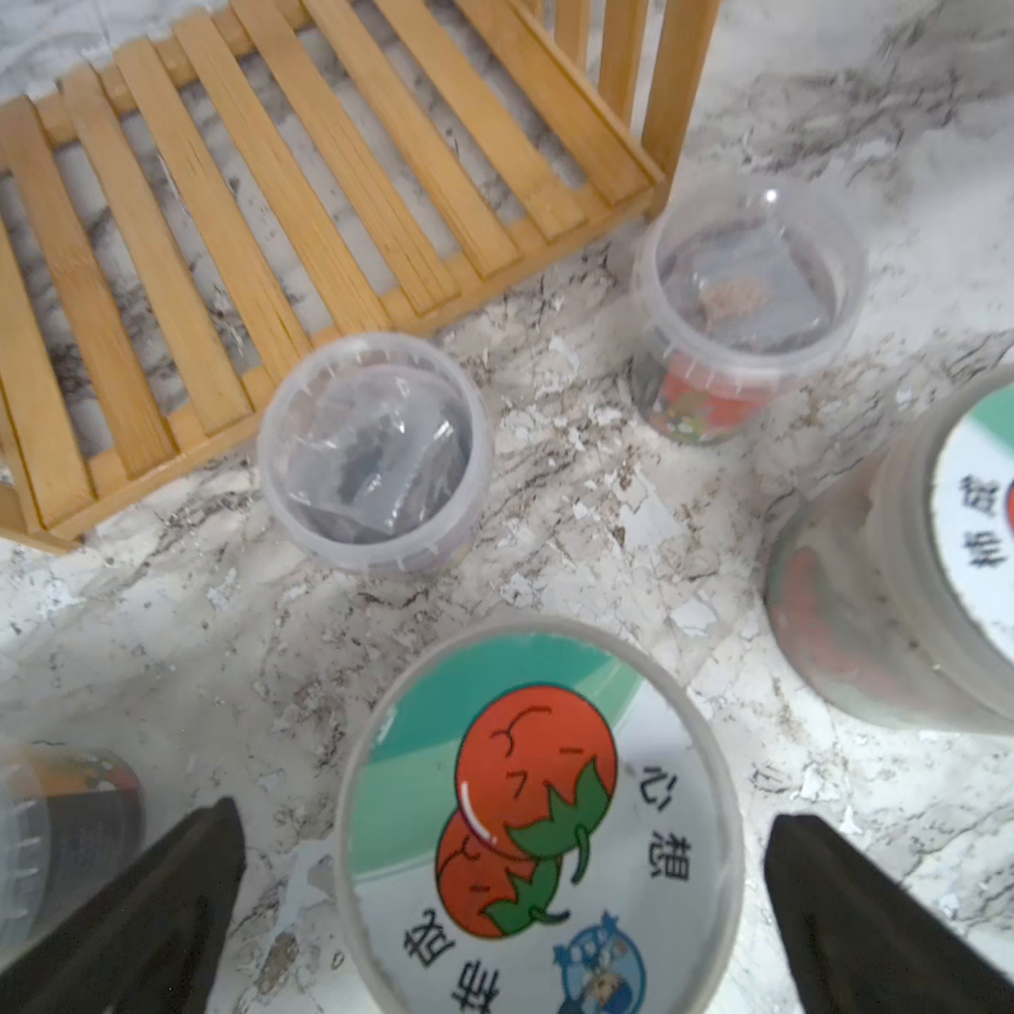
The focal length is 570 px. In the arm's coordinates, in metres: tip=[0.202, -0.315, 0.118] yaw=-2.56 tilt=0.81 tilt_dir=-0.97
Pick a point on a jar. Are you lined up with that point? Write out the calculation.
Jar: at (537, 818)
Spot straight below the gripper: (501, 827)
Error right in the picture: about 0.007 m
Error up in the picture: about 0.001 m
Picture right, in the arm's axes = (cos(yaw), sin(yaw)) = (cos(-2.56), sin(-2.56)) = (-0.836, -0.549)
Picture up, in the arm's axes = (-sin(yaw), cos(yaw)) = (0.549, -0.836)
Move = error right * picture right + error up * picture up = 0.007 * (-0.836, -0.549) + 0.001 * (0.549, -0.836) = (-0.005, -0.005) m
Goal = tip + move = (0.202, -0.315) + (-0.005, -0.005) = (0.197, -0.320) m
Length of the move = sqrt((-0.005)^2 + (-0.005)^2) = 0.007 m
Lined up (within 0.02 m)? 0.007 < 0.02, so yes
